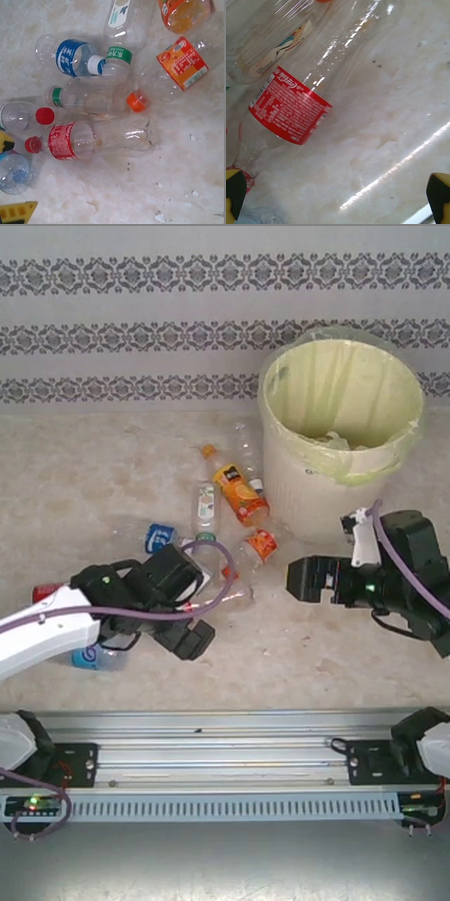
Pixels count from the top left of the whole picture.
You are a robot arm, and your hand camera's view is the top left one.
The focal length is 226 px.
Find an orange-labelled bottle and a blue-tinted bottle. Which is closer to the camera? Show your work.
Orange-labelled bottle: pixel (183, 62), depth ≈ 27.2 cm
Blue-tinted bottle: pixel (8, 171), depth ≈ 40.0 cm
Comparison: 27.2 < 40.0
Closer: orange-labelled bottle
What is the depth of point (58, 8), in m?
0.52
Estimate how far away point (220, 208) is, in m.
0.27
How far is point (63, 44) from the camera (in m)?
0.38
